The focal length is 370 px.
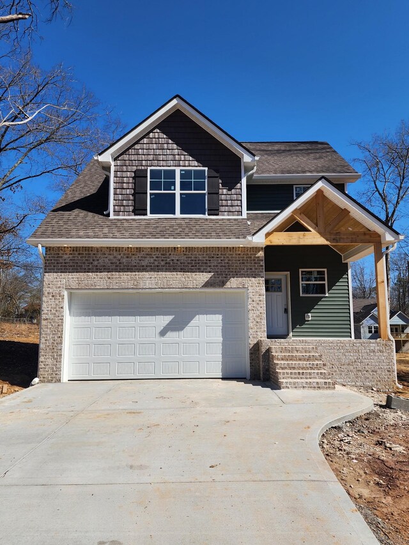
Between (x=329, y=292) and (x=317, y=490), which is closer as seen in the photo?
(x=317, y=490)

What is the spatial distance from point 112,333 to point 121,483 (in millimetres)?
6071

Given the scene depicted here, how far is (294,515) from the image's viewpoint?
3.18 meters

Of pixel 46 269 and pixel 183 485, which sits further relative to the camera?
pixel 46 269

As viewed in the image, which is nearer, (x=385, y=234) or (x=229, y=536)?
(x=229, y=536)

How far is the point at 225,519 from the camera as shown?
10.3 feet

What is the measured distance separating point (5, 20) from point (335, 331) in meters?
13.0

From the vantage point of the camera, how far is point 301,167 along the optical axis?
43.4 feet

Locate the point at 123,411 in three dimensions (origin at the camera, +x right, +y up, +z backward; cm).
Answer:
(-144, -246, -660)

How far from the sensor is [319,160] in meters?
14.0

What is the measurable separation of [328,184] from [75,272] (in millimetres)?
6795

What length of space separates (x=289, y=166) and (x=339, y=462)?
35.3ft

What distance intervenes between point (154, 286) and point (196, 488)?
6367 mm

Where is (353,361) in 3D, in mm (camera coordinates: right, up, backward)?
(3723, -2226, -9344)

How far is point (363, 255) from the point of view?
37.5ft

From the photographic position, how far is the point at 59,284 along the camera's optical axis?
9570 millimetres

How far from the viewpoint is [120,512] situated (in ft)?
10.7

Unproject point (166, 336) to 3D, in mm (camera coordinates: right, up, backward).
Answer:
(-988, -1660, -9688)

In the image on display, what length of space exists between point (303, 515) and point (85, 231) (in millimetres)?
8365

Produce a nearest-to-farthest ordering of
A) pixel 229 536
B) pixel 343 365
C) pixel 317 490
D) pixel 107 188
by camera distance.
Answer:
pixel 229 536, pixel 317 490, pixel 343 365, pixel 107 188

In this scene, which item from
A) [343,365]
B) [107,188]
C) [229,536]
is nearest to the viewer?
[229,536]

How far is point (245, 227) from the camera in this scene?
1028 cm

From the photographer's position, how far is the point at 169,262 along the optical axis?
977 centimetres
